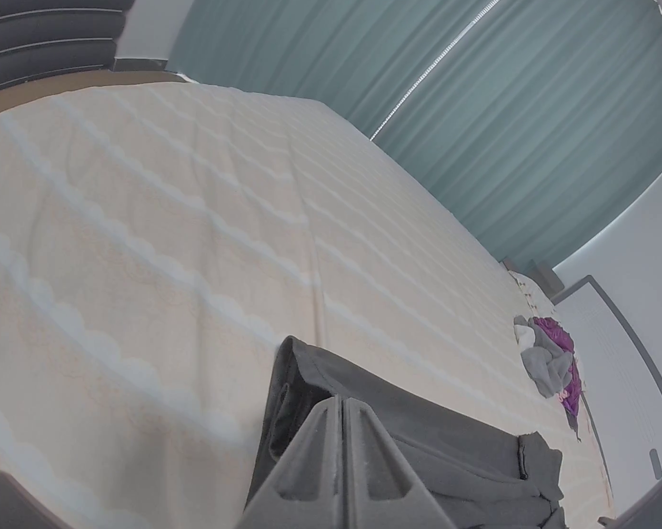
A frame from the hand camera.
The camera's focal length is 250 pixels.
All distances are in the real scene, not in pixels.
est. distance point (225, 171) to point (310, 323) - 0.217 m.
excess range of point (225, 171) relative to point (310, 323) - 0.072 m.
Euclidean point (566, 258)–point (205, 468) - 2.446 m.
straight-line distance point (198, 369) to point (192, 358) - 0.008 m.
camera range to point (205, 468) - 0.102 m.
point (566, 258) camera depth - 1.511 m.
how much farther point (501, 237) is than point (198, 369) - 1.451 m.
